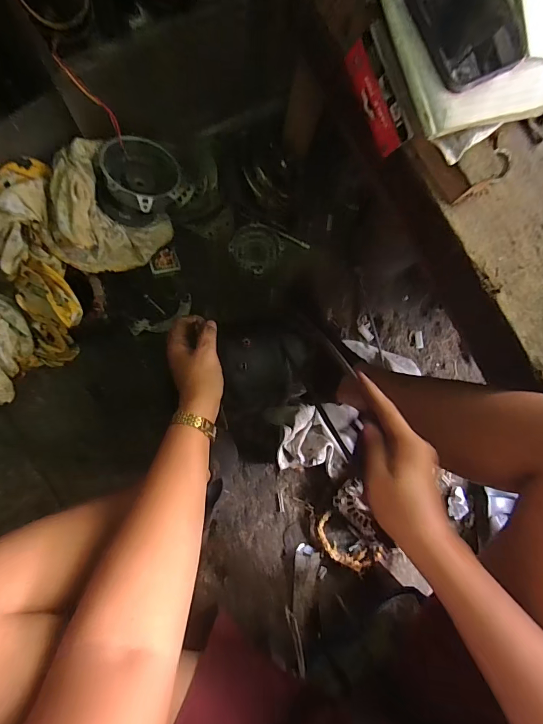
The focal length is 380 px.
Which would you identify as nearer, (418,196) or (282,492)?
(418,196)

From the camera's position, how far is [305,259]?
2.318ft

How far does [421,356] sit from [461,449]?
0.339 meters

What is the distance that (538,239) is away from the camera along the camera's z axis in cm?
39.1

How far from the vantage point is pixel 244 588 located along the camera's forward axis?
65.1 centimetres

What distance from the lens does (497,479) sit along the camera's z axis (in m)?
0.364

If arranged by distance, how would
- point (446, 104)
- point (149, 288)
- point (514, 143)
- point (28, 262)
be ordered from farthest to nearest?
1. point (149, 288)
2. point (28, 262)
3. point (514, 143)
4. point (446, 104)

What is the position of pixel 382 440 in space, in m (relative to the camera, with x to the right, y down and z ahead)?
(0.099, 0.071, 0.342)

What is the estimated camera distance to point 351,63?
0.371 metres

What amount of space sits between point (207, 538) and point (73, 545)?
346 mm

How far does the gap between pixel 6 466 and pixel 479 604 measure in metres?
0.674

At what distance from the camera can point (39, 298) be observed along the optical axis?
1.787 ft

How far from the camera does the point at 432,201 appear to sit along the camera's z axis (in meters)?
0.384

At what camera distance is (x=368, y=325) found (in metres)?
0.707

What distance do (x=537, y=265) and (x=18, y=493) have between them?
0.787m

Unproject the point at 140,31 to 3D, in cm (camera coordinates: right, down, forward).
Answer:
(-15.3, -38.5, 44.3)

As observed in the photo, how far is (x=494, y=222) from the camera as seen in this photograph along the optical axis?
386 millimetres

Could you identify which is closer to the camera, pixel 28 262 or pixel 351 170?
pixel 28 262

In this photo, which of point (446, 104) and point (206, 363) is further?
point (206, 363)

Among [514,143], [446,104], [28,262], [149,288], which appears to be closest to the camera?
[446,104]

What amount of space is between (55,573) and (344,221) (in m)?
0.667

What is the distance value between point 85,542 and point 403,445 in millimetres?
293

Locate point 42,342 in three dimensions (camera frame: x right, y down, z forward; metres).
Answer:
(-0.350, -0.031, 0.584)
